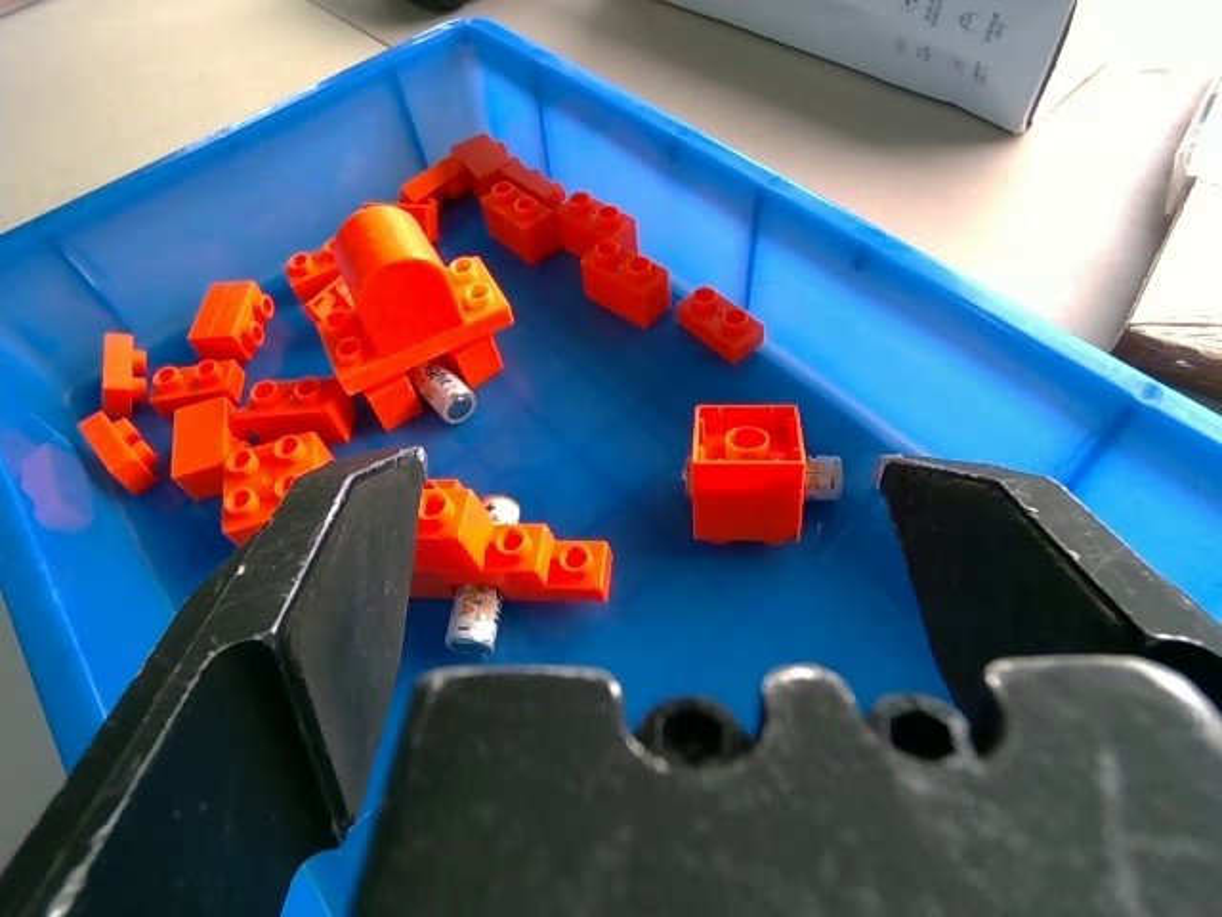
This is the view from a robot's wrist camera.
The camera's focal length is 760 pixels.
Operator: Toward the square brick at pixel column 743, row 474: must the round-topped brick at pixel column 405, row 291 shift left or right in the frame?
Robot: right
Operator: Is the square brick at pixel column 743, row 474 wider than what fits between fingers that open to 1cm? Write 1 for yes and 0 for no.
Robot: 1
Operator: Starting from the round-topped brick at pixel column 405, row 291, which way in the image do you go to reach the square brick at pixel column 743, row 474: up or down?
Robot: down
